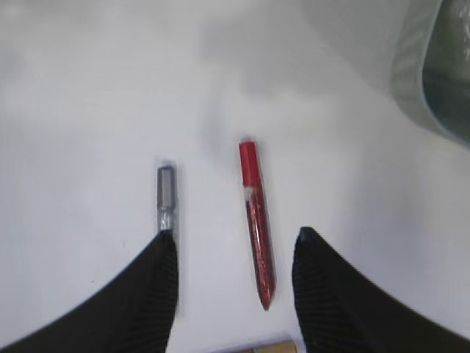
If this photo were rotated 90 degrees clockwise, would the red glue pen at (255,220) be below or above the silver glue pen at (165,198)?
Below.
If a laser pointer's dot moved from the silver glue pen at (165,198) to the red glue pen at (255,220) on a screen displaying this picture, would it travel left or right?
Right.
